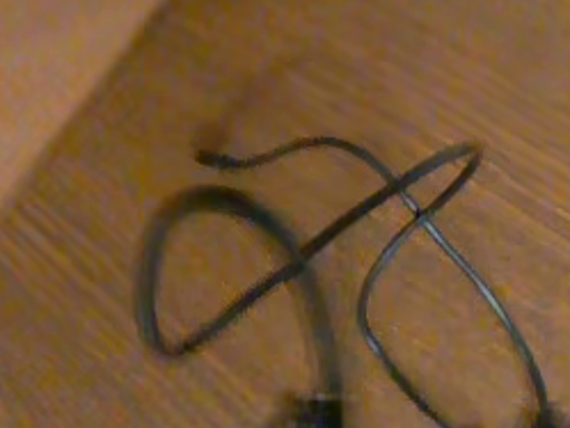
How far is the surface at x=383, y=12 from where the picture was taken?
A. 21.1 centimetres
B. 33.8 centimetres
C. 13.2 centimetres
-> B.
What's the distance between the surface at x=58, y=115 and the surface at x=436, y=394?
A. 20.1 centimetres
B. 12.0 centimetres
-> A.
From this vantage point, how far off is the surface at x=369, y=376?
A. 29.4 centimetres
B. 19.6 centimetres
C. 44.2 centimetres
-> A.
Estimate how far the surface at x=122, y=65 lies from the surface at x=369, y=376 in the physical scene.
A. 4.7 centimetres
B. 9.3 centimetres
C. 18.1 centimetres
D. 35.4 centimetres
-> C.
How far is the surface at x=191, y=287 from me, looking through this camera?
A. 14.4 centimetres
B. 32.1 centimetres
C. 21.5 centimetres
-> B.
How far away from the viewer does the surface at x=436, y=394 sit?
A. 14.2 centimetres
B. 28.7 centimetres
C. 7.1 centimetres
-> B.
